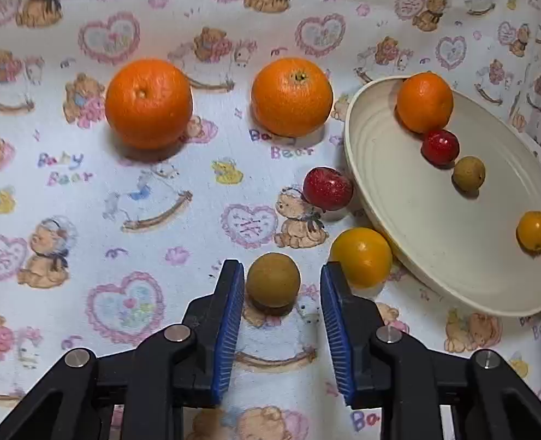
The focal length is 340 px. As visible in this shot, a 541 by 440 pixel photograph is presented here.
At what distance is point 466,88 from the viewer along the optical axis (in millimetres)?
253

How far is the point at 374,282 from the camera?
0.488ft

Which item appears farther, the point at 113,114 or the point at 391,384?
the point at 113,114

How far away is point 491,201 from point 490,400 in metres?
0.202

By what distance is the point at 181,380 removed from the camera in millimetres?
66

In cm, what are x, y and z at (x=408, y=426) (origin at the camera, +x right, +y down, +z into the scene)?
(2.5, 3.9, 5.0)

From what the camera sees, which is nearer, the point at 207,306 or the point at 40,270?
the point at 207,306

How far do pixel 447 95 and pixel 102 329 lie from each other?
0.254m

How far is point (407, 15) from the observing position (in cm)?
19.6

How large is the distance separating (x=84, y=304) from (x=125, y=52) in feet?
0.449

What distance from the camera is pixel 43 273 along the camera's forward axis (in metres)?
0.132

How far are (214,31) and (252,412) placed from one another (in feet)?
0.642

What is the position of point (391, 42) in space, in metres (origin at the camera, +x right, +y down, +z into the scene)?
(0.091, -0.130, 0.213)

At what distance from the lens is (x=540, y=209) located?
0.671ft

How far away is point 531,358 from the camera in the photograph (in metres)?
0.154

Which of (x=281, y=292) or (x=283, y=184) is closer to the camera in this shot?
(x=281, y=292)

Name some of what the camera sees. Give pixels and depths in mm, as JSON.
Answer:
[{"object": "cream plate", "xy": [417, 212], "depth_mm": 190}, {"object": "small yellow fruit", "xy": [534, 230], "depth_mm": 179}, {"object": "small brown round fruit", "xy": [273, 279], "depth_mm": 135}, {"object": "red fruit", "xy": [327, 189], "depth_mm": 167}, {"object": "table", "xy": [7, 201], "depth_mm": 144}]

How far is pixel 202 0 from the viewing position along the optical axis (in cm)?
15.2
